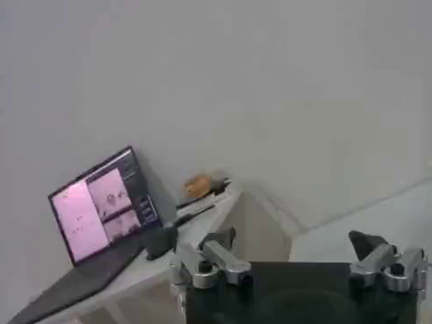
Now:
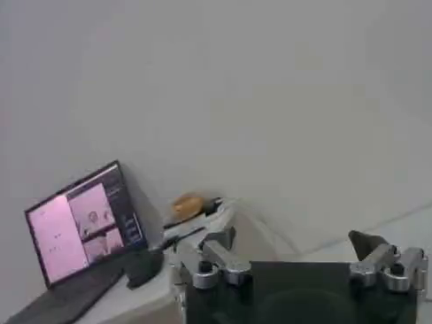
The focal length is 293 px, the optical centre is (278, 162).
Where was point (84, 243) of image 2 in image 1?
[104, 223]
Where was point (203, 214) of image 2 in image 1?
[212, 194]
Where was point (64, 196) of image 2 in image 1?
[83, 181]
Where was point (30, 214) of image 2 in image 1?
[53, 198]
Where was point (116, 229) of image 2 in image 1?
[132, 210]
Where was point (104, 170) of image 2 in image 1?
[118, 155]
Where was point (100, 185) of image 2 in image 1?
[116, 169]
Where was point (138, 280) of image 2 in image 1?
[156, 252]
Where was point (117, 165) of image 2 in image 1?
[130, 150]
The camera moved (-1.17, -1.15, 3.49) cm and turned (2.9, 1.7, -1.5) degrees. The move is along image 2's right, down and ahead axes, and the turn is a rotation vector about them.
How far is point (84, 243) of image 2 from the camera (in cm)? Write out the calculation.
In image 1: (104, 223)
Lens distortion: small
With the camera's turn undone = (104, 223) rotated by (-2.9, -1.7, 1.5) degrees = (88, 235)
Disparity in y = 235 − 243 = -8 px, too small to triangulate
Depth ≈ 78.8 cm
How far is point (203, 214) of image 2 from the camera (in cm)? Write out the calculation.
In image 1: (212, 194)
Lens distortion: small
With the camera's turn undone = (212, 194) rotated by (-2.9, -1.7, 1.5) degrees = (201, 208)
Disparity in y = 208 − 214 = -6 px, too small to triangulate
Depth ≈ 71.2 cm
